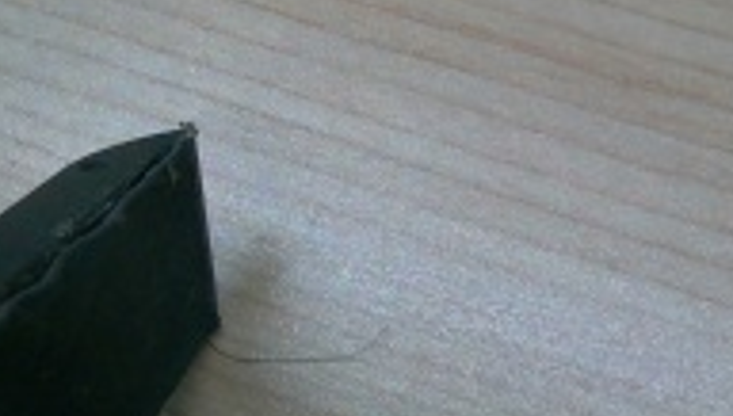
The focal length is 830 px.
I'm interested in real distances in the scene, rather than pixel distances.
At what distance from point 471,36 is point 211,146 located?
36 mm

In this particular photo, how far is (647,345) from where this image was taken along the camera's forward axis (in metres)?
0.092

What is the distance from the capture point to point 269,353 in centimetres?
10.1

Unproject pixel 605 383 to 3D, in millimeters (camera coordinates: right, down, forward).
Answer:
(27, 20, 92)

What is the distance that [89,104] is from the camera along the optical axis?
0.386 feet

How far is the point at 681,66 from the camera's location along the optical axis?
0.338ft

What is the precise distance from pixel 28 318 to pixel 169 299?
0.060 ft

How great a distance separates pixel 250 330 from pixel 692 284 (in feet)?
0.169

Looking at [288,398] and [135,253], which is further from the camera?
[288,398]

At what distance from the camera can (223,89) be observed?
4.51 inches

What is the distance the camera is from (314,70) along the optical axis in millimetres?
113

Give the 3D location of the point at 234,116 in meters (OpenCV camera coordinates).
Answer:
(-0.017, -0.012, 0.113)

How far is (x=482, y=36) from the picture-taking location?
0.361 ft

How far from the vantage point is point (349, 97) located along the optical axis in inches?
4.36

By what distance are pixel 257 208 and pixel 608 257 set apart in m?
0.043

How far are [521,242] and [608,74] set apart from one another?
1.01 inches

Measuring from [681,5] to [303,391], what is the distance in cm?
6.9

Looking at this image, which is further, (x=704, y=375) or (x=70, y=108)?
(x=70, y=108)

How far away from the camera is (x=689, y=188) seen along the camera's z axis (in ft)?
0.320

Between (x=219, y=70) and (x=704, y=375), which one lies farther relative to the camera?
(x=219, y=70)

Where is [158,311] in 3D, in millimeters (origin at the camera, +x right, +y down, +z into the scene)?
(-17, 9, 78)
